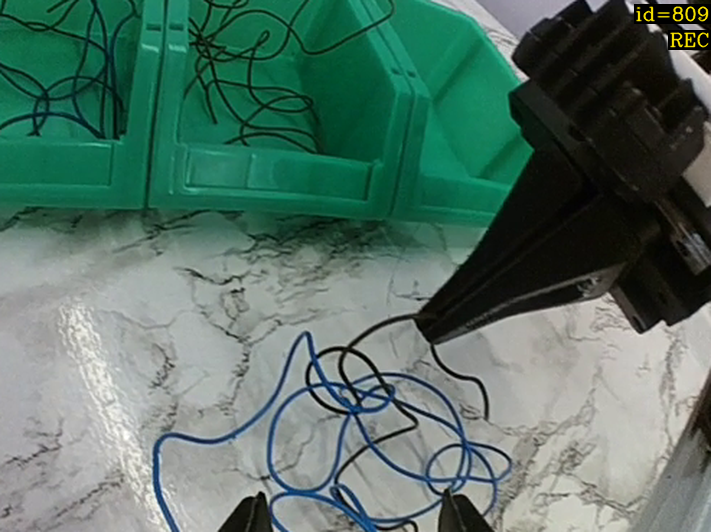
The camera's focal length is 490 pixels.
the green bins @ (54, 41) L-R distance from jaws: 0.192 meters to the left
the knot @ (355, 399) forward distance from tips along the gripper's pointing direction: 0.109 meters
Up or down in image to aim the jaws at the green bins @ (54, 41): Up
